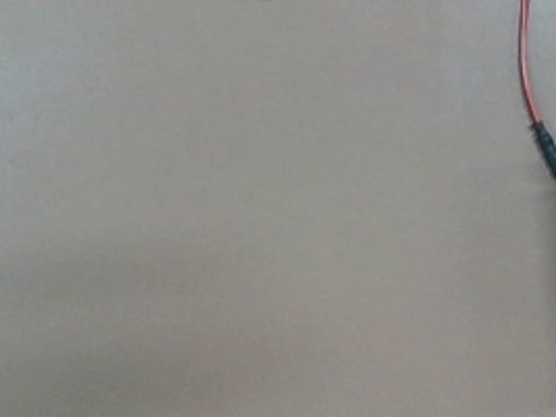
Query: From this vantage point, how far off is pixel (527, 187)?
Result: ~579 mm.
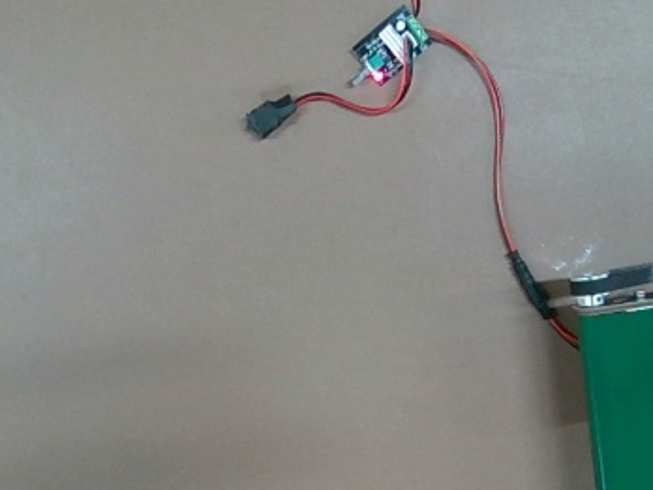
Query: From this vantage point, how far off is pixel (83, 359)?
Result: ~578 mm.
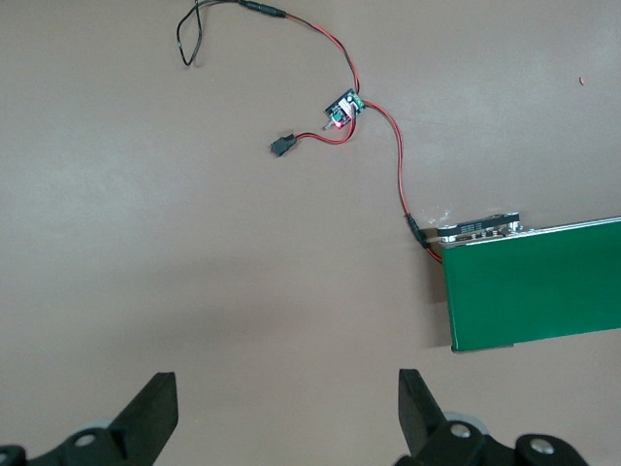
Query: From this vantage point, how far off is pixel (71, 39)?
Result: ~544 mm.
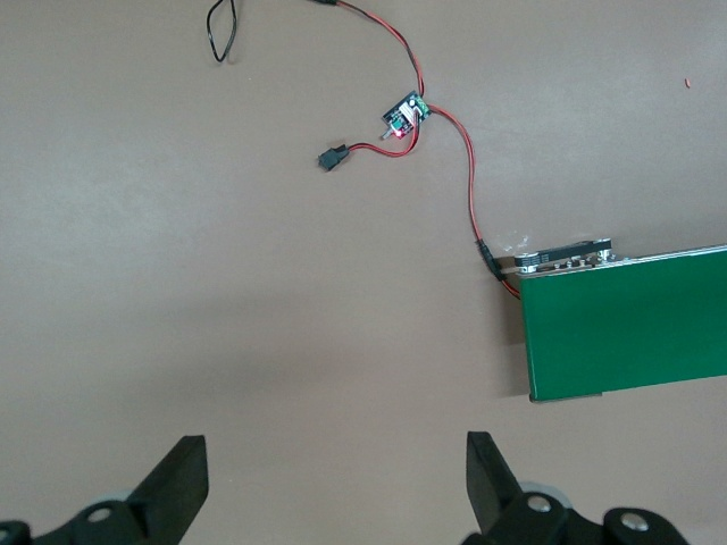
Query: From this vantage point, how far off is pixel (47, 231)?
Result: ~574 mm.
